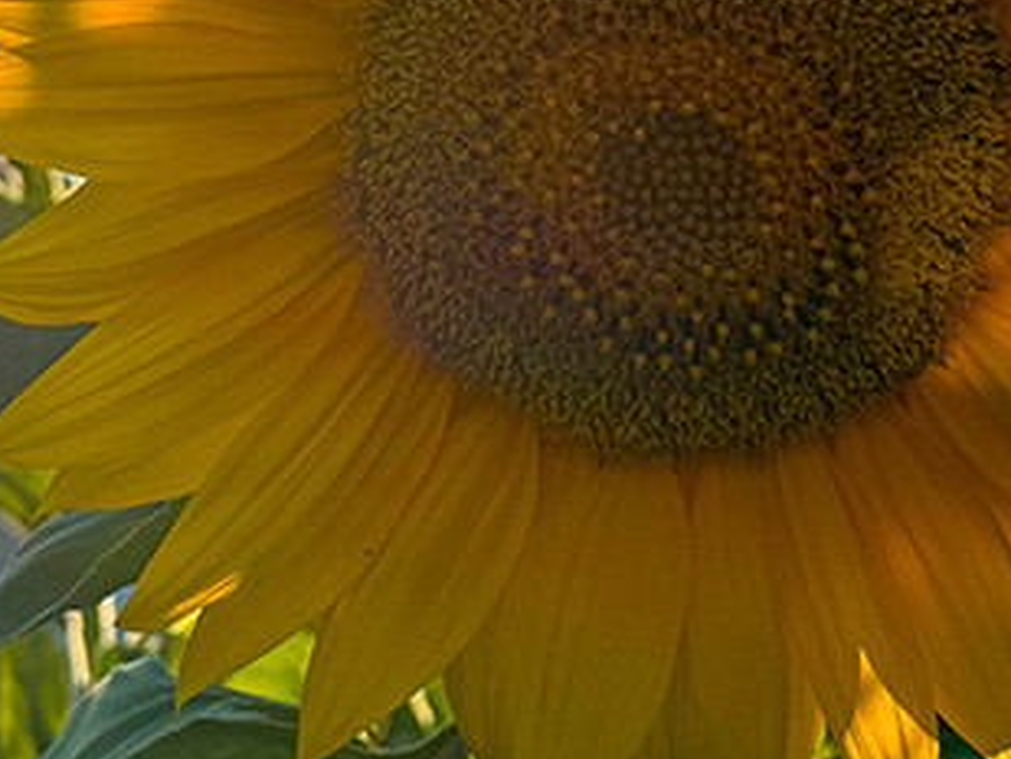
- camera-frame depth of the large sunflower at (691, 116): 15.5 inches.
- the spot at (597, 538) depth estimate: 16.1 inches.
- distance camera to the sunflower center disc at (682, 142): 15.5 inches.
